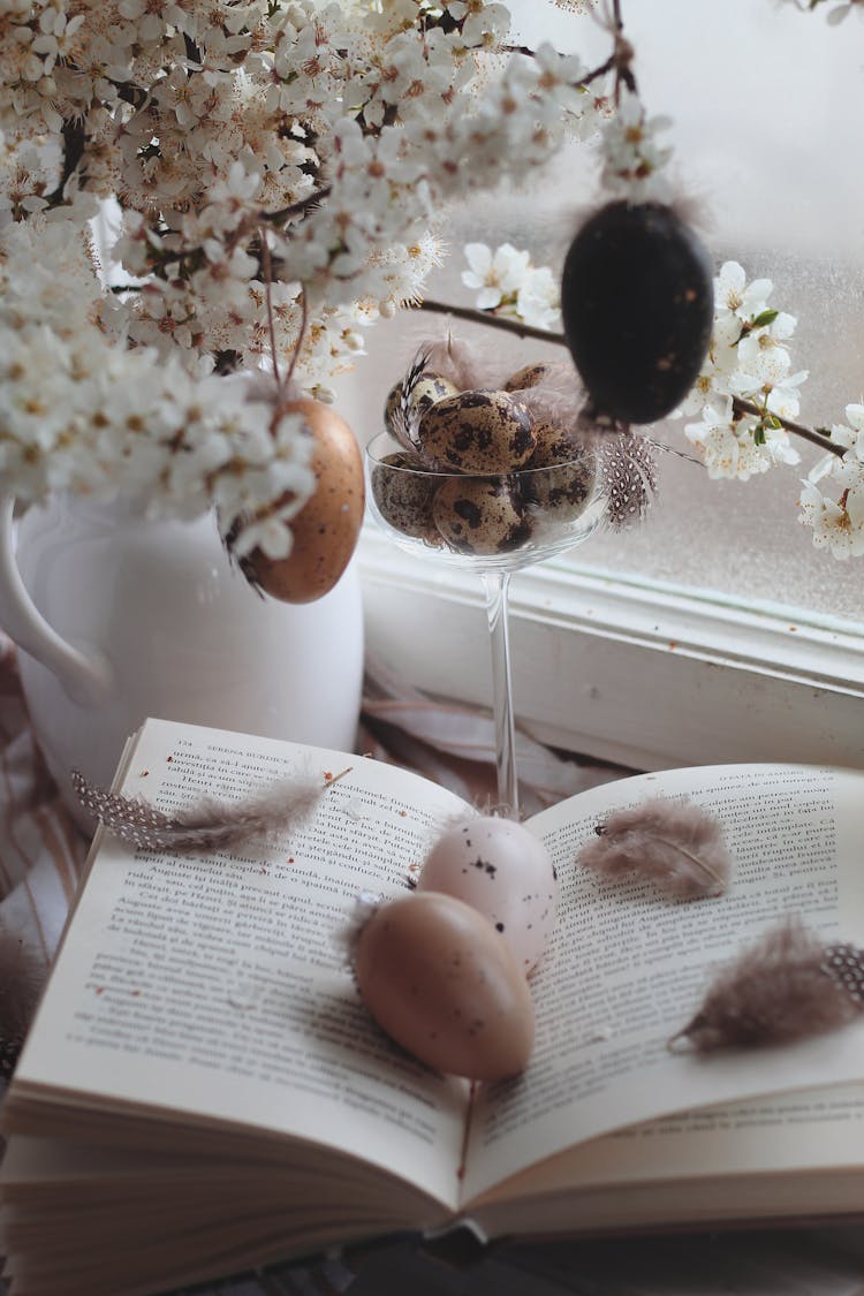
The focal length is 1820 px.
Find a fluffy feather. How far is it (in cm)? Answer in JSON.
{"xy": [202, 817], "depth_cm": 54.7}
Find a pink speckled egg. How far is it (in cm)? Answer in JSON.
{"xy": [499, 880], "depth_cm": 51.1}
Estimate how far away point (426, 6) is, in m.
0.533
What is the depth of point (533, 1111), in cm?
46.9
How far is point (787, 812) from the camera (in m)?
0.558
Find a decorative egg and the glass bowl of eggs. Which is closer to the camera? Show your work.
Decorative egg: pixel (636, 309), depth ≈ 44.9 cm
Glass bowl of eggs: pixel (483, 504), depth ≈ 52.6 cm
Compare the depths: 44.9 < 52.6
Answer: decorative egg
